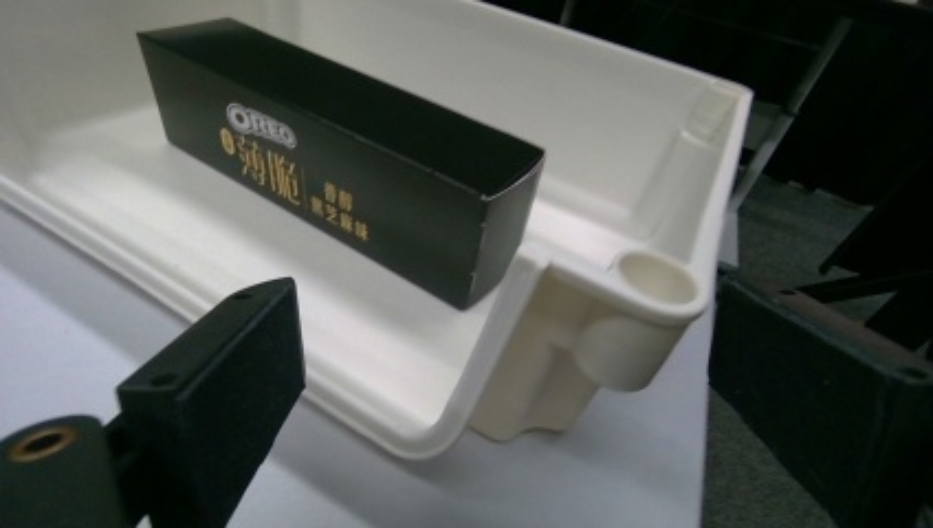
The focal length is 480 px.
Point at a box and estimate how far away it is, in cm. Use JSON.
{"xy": [331, 166], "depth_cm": 18.6}
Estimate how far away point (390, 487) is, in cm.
13.5
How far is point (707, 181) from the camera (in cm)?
15.4
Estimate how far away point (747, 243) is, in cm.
162.9
